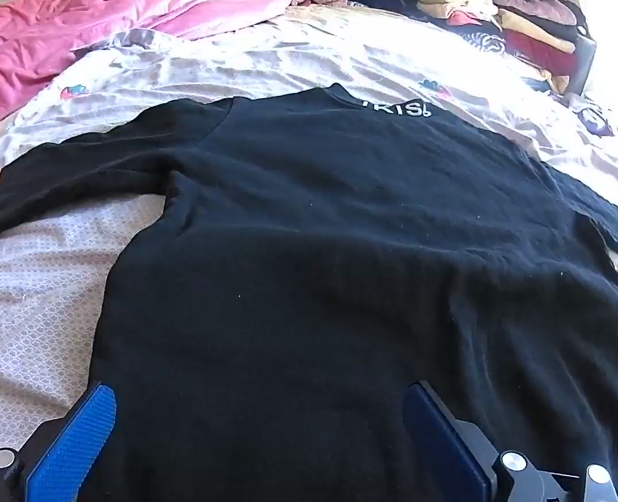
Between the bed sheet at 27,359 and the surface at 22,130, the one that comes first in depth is the bed sheet at 27,359.
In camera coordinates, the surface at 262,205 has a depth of twenty-four centimetres.
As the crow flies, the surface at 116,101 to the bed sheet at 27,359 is thirty-six centimetres.
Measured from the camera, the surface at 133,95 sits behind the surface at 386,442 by twenty-five centimetres.
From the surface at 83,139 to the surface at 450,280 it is thirty-five centimetres.
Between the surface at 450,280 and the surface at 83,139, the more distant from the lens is the surface at 83,139.
